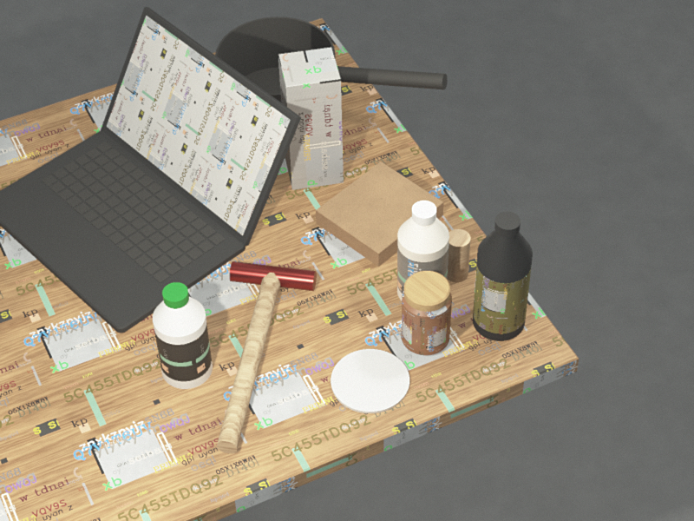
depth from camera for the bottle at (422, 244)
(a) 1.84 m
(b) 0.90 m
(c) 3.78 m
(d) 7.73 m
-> a
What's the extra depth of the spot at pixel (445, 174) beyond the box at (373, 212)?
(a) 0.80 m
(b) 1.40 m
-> b
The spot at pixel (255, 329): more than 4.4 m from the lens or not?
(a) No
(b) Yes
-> a
